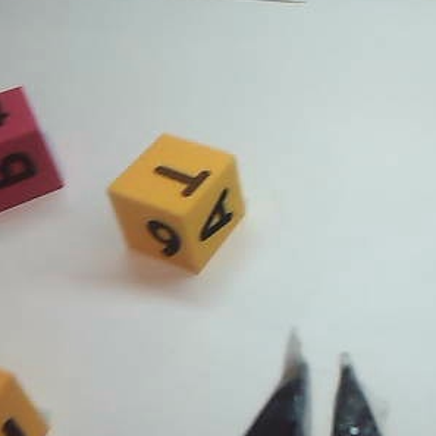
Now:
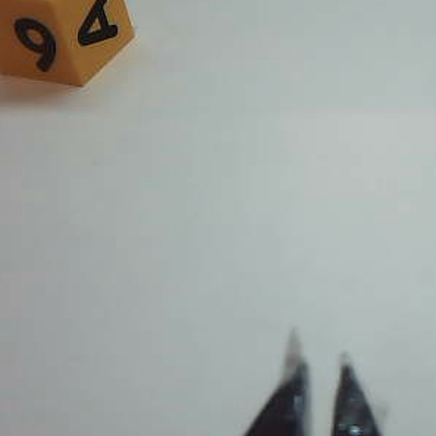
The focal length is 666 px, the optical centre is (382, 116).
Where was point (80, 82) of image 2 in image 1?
[197, 270]
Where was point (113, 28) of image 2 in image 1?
[229, 215]
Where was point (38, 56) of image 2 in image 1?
[164, 246]
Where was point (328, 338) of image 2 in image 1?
out of view
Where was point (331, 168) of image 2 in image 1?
[411, 413]
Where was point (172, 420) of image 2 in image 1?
out of view
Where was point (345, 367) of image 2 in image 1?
moved
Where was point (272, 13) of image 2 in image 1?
[368, 198]
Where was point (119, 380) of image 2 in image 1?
out of view
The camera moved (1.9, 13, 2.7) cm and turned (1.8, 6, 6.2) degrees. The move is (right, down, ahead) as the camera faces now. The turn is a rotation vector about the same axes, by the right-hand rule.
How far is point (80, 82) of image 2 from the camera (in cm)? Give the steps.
Match in image 1: (197, 270)
Lens distortion: small
Corrected for the turn = (197, 270) rotated by (-1.8, -6, -6.2) degrees = (137, 322)
Shift in y = 322 - 82 = 240 px
Pixels from centre = 322 - 116 = 206 px
Depth = (focal length · move down - pixels from centre · move ahead) / shift = (666 · 13 - 206 · 2.7) / 240 = (8658 - 556.2) / 240 = 8101.8 / 240 = 33.8 cm
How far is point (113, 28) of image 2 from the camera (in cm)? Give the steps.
Match in image 1: (229, 215)
Lens distortion: small
Corrected for the turn = (229, 215) rotated by (-1.8, -6, -6.2) degrees = (166, 260)
Shift in y = 260 - 28 = 232 px
Pixels from centre = 260 - 116 = 144 px
Depth = (focal length · move down - pixels from centre · move ahead) / shift = (666 · 13 - 144 · 2.7) / 232 = (8658 - 388.8) / 232 = 8269.2 / 232 = 35.6 cm
